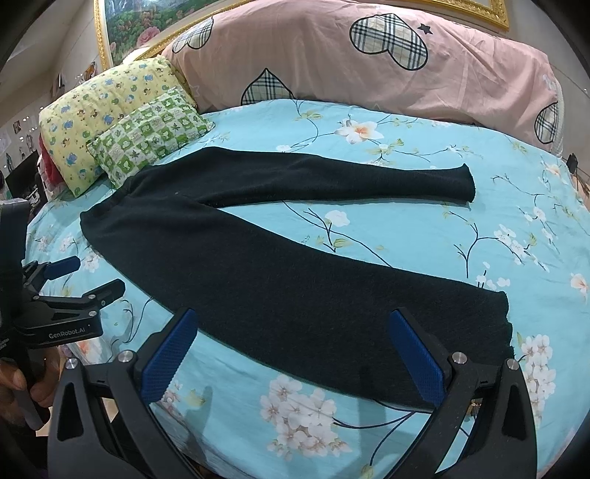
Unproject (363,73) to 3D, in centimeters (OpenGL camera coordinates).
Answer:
(18.2, 43.5, -44.2)

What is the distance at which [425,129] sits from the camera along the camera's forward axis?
0.41 meters

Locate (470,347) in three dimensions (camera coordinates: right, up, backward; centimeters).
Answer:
(13.2, -7.8, -11.6)

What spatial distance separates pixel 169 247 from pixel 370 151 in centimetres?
37.6

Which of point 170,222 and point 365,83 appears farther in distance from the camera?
point 365,83

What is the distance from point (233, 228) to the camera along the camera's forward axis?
0.27m

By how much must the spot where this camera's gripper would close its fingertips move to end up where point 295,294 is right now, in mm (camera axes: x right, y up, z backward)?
(1, -8, -65)

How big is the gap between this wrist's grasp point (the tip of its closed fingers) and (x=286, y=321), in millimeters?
57

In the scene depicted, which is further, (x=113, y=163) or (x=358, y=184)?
(x=113, y=163)

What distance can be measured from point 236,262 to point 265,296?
0.181ft

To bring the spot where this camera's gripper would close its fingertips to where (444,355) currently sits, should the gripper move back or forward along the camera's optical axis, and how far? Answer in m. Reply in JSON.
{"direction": "back", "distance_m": 0.064}

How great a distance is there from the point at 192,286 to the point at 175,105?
611mm

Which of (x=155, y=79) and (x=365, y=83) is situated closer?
(x=365, y=83)

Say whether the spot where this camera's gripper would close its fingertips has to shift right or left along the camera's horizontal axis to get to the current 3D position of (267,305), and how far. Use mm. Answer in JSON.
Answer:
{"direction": "left", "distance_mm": 23}

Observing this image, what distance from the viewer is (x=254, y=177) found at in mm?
349

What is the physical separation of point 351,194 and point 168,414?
319mm

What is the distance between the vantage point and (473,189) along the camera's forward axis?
22.0cm

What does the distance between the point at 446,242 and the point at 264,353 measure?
0.687 feet

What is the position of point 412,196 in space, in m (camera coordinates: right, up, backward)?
(0.158, 0.061, -0.266)

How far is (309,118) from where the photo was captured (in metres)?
0.51

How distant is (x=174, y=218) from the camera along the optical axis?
0.973 feet

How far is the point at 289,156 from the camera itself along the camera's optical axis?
1.232 feet

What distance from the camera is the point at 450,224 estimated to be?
22.0 centimetres

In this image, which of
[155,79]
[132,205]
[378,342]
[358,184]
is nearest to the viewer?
[378,342]

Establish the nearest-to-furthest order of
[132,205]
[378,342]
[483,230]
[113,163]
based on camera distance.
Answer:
[378,342] → [483,230] → [132,205] → [113,163]

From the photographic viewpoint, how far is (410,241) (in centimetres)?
21.6

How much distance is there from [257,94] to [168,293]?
61.8 centimetres
